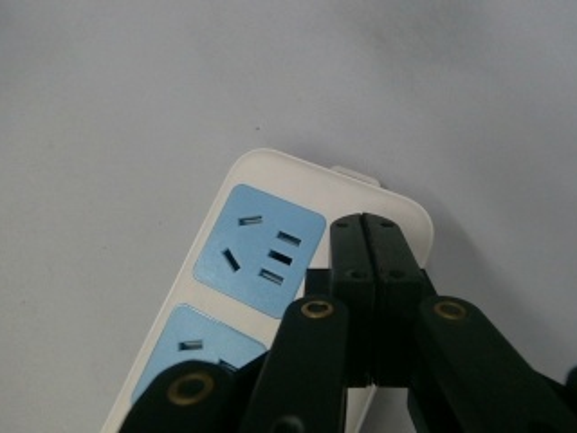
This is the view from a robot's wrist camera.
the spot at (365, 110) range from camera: 15.7 cm.
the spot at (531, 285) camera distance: 12.5 cm.
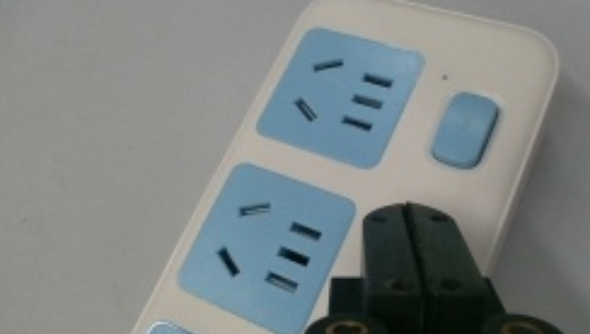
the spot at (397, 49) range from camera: 13.3 cm.
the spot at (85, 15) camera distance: 22.0 cm.
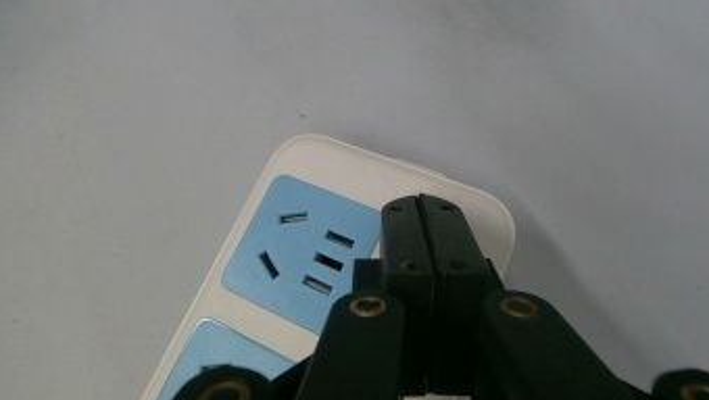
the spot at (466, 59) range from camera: 15.8 cm.
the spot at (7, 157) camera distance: 19.3 cm.
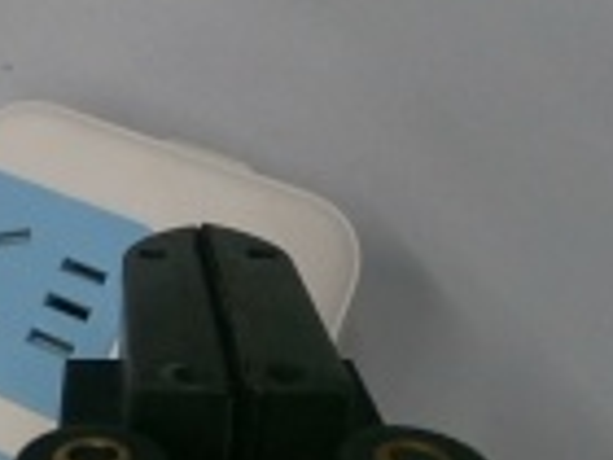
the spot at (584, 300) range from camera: 18.0 cm.
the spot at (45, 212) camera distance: 15.2 cm.
